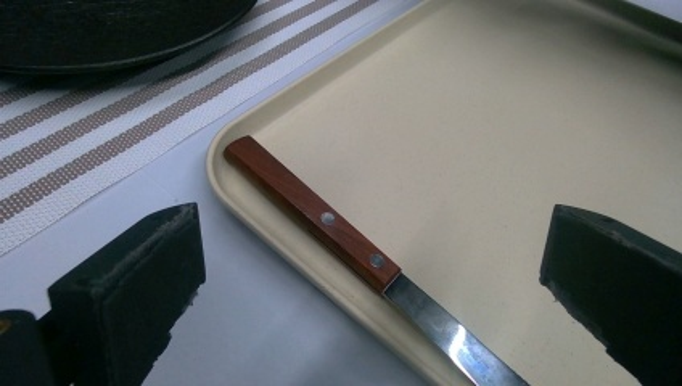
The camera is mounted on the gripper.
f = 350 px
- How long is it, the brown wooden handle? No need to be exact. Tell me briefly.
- Probably 0.10 meters.
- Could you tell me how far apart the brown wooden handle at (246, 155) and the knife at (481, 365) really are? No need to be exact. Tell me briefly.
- Straight line: 0.13 meters.
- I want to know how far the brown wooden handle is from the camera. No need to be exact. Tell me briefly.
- It's about 0.17 meters away.
